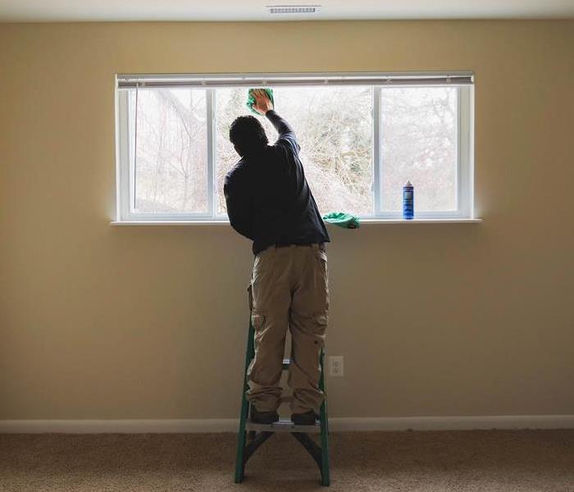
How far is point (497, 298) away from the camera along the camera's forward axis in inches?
122

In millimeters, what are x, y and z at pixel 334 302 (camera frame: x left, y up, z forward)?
(-253, -301, 3098)

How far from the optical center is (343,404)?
3.11 m

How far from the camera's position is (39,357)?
3.12m

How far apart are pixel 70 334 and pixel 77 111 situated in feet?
3.86

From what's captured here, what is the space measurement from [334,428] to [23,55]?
2541 millimetres

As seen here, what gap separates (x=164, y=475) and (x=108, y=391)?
0.68 metres

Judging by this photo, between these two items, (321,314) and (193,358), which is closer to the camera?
(321,314)

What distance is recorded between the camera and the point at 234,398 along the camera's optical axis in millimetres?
3115

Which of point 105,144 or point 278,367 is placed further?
point 105,144

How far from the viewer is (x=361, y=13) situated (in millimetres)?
2947

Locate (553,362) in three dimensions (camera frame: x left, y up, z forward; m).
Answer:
(-1.42, -0.62, 3.12)

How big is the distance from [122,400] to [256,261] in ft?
3.82

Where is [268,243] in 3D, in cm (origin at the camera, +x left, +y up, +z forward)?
(8, 1, 253)

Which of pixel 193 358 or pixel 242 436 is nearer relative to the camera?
pixel 242 436

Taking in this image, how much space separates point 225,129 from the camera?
3174mm

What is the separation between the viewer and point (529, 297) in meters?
3.11

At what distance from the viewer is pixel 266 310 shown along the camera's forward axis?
2.53 meters

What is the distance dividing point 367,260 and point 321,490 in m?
1.17

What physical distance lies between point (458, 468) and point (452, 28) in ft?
7.14

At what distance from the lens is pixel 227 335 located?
3.11m
